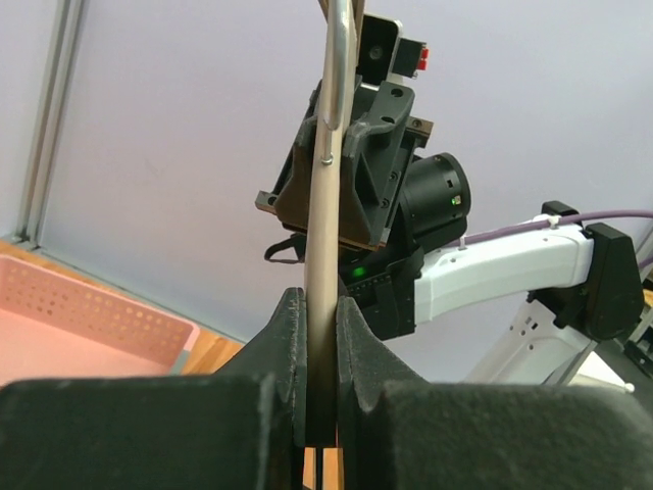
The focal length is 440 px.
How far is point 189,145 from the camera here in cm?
77.9

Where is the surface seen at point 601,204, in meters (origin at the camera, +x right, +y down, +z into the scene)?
(0.453, -0.066, 0.716)

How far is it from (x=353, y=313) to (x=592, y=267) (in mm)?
369

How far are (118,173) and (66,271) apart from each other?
196mm

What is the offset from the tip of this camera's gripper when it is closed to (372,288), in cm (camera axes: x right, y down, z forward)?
(3.7, 1.5, 20.4)

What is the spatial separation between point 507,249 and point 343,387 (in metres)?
0.35

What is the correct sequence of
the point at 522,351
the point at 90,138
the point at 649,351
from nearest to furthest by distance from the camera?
the point at 522,351
the point at 90,138
the point at 649,351

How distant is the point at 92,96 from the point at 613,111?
33.95 inches

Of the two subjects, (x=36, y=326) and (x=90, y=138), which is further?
(x=90, y=138)

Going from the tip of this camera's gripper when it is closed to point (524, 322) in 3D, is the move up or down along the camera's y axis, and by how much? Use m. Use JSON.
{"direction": "down", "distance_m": 0.064}

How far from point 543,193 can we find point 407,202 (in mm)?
493

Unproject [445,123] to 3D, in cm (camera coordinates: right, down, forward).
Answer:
(19.1, -19.6, 70.7)

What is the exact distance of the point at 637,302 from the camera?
41.5 cm

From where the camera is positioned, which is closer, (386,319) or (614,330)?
(386,319)

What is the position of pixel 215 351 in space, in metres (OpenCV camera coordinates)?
(-0.183, 0.176, 0.727)

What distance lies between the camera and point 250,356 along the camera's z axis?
92 mm

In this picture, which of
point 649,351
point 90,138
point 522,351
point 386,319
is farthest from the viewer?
point 649,351

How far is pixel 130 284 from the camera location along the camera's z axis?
86.5 cm

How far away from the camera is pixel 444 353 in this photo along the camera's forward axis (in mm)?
843

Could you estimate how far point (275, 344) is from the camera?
9.9cm

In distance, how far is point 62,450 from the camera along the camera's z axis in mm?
31

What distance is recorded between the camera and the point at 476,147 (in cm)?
71.2

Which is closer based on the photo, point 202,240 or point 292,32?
point 292,32

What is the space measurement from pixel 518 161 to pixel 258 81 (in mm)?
448

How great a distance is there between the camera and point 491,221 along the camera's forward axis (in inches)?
29.28

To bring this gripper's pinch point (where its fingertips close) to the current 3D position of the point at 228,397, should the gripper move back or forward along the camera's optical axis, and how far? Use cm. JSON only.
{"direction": "back", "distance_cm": 11.4}

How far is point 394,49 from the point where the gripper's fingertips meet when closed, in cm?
20.5
